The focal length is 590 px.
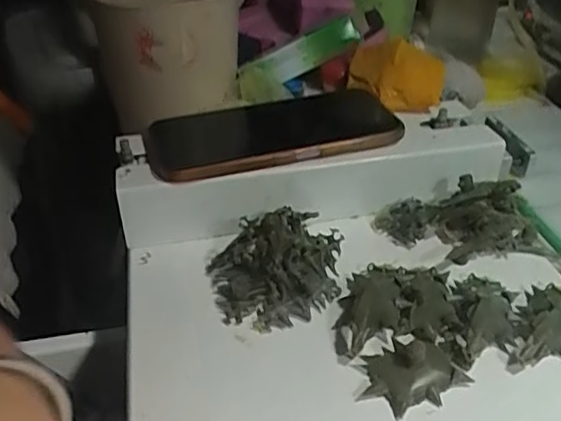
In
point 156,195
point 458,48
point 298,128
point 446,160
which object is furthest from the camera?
point 458,48

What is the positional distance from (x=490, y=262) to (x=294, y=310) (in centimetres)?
13.1

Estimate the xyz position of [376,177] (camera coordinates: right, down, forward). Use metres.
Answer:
(0.063, -0.022, 0.393)

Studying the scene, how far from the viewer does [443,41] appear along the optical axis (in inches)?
25.75

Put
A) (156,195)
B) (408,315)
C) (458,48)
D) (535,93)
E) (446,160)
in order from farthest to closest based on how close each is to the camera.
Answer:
(458,48) → (535,93) → (446,160) → (156,195) → (408,315)

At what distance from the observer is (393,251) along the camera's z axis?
37.6 centimetres

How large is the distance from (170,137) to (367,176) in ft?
0.50

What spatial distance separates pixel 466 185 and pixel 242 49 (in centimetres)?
23.4

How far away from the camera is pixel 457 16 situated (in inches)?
24.43

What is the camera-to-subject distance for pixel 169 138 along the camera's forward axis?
448 millimetres

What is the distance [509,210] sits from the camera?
0.39m

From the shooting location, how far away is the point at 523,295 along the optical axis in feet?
1.10

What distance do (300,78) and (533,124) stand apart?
0.20 meters

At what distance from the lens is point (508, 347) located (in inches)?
12.12

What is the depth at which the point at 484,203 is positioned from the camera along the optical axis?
384 mm

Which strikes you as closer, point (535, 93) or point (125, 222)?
point (125, 222)

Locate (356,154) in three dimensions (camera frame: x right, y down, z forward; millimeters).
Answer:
(50, -37, 390)

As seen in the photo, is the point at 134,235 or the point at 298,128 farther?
the point at 298,128

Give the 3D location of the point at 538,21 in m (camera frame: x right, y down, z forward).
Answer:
(0.301, -0.220, 0.691)

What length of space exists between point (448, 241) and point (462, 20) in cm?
33.1

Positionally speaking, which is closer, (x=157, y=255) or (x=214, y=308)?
(x=214, y=308)

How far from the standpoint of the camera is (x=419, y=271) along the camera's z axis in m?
0.35

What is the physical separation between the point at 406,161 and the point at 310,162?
0.214 ft
